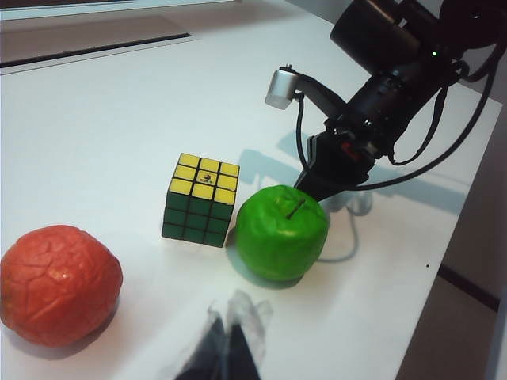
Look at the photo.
Query: How far should the jaws open to grab the cube? Say it as you would aloud.
Result: six centimetres
Query: How far should the jaws open to grab the apple? Say it as you would aloud.
Result: eight centimetres
Query: Ranking the apple and the orange by distance from the camera, which comes out farther?
Result: the apple
